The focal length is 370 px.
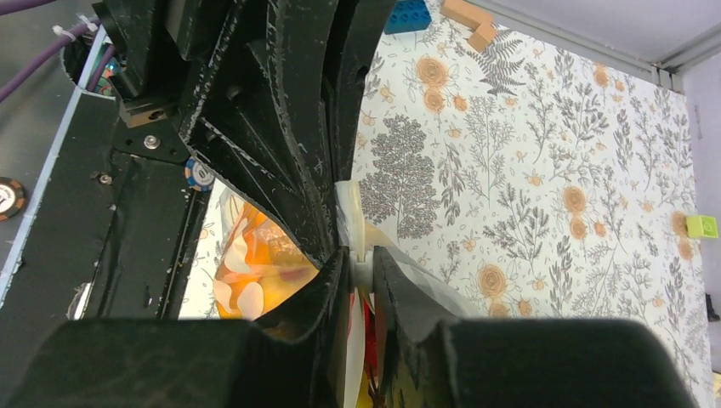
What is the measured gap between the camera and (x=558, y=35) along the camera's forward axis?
0.588 meters

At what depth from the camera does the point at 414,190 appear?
44.2 centimetres

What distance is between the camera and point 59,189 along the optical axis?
33.4 centimetres

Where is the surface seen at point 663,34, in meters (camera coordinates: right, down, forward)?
(0.510, -0.296, 0.620)

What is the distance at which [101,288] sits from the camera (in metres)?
0.330

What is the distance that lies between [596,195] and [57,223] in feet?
2.102

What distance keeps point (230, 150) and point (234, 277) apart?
8.1 centimetres

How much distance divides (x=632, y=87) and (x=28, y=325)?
2.726 feet

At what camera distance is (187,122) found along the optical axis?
0.454 feet

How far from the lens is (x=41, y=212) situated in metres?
0.326

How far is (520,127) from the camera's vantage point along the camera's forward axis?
0.509 metres

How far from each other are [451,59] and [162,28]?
1.492 ft

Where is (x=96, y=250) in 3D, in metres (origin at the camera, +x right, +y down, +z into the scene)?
(-0.245, 0.039, 0.333)

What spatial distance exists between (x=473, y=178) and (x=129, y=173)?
384mm

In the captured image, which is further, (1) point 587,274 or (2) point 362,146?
(1) point 587,274

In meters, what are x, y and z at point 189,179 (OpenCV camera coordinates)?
(-0.175, -0.028, 0.367)

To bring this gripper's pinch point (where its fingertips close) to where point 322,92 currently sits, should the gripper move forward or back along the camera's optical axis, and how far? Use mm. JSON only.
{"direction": "back", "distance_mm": 26}

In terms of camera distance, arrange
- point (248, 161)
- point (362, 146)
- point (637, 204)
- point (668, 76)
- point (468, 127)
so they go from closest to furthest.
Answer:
1. point (248, 161)
2. point (362, 146)
3. point (468, 127)
4. point (637, 204)
5. point (668, 76)

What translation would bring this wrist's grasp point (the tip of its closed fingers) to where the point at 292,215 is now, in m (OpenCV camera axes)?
(-0.029, -0.015, 0.004)

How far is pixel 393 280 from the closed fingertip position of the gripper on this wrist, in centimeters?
4.9

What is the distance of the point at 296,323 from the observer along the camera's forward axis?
2.88 inches

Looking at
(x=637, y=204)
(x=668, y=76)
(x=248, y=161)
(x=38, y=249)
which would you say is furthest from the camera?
(x=668, y=76)

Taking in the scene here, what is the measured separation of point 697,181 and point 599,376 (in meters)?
0.772

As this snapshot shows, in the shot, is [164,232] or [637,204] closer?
[164,232]

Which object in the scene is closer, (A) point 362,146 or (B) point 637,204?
(A) point 362,146

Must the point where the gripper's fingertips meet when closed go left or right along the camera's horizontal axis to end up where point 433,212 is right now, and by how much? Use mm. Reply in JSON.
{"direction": "right", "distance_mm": 84}

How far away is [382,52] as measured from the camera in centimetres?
47.0
